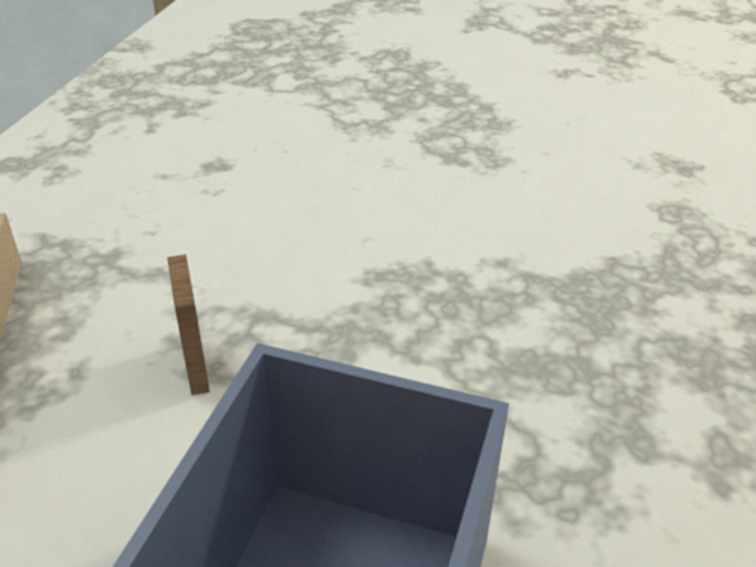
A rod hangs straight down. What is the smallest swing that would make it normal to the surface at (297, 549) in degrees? 0
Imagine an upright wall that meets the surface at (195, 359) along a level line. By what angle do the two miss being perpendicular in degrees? 90
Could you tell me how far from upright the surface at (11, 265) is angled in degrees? 0
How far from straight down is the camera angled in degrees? 51
